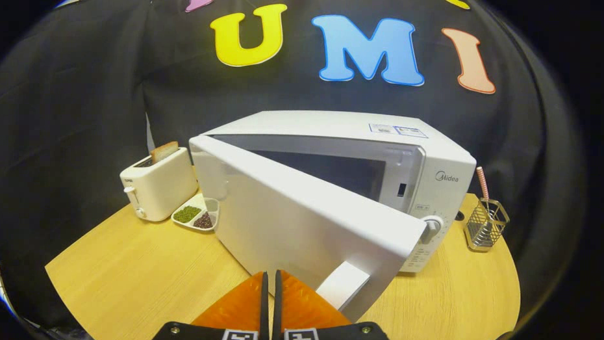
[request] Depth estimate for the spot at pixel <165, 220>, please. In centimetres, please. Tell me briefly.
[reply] 46.4 cm.
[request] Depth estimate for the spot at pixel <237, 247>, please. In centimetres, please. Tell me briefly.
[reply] 28.6 cm.
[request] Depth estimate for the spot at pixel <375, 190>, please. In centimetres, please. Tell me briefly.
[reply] 28.7 cm.
